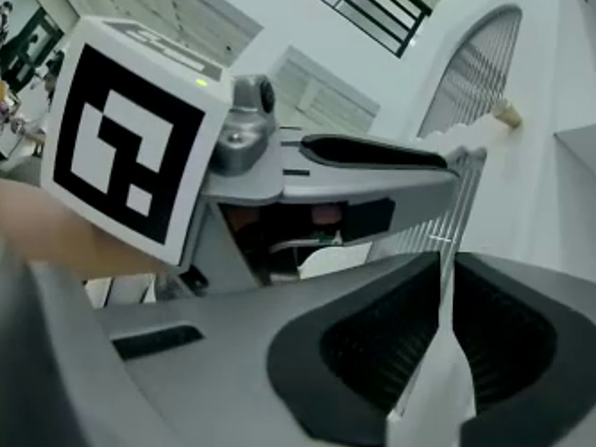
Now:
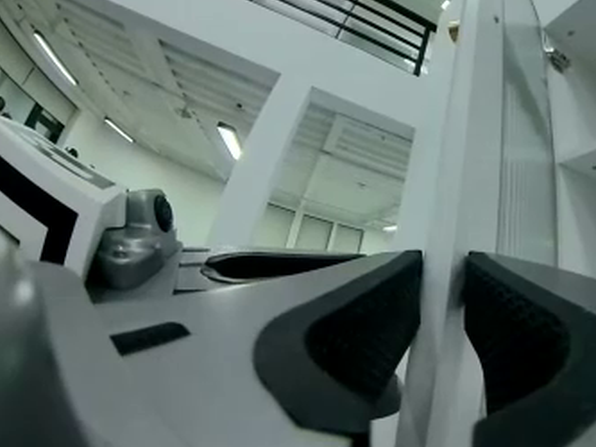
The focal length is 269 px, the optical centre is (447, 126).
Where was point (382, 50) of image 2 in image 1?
[372, 26]
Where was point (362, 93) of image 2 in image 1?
[337, 62]
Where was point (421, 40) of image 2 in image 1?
[413, 22]
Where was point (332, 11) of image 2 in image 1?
out of view
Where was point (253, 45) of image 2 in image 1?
out of view
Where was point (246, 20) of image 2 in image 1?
out of view
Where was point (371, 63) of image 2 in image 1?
[354, 35]
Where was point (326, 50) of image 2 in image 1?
[314, 14]
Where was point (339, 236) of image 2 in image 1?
hidden
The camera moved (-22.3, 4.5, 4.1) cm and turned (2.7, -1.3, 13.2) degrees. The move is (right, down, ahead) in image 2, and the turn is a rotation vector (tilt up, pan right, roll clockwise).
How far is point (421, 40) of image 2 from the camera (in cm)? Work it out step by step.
In image 1: (413, 22)
Lens distortion: small
With the camera's turn undone = (413, 22) rotated by (-2.7, 1.3, -13.2) degrees = (399, 46)
Parallax in x = 399 − 421 = -22 px
Pixels from centre = 399 − 447 = -48 px
Depth = (focal length × move right − pixels from centre × move ahead) / parallax = (269 × (-22.3) − (-48) × 4.1) / (-22) = (-5998.7 − (-196.8)) / (-22) = -5801.9 / (-22) = 263.7 cm
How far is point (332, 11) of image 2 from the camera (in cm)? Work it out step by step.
In image 1: out of view, so can't triangulate
Depth by eye ≈ 222.4 cm
